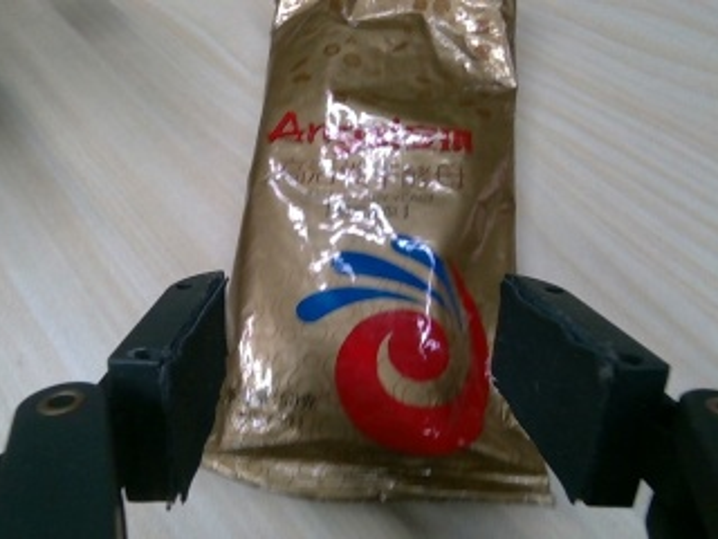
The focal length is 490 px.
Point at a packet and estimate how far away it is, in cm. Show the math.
Position in the image: (378, 250)
Opposite edges: (237, 247), (515, 251)
Size in the image = sqrt((515 - 237)**2 + (251 - 247)**2) = 278 px
Physical size ~ 8.6 cm
Depth = focal length * physical size / size in the image = 490 * 8.6 / 278 = 15.2 cm
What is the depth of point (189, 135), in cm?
19.5
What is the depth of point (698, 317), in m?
0.148
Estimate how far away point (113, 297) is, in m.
0.168
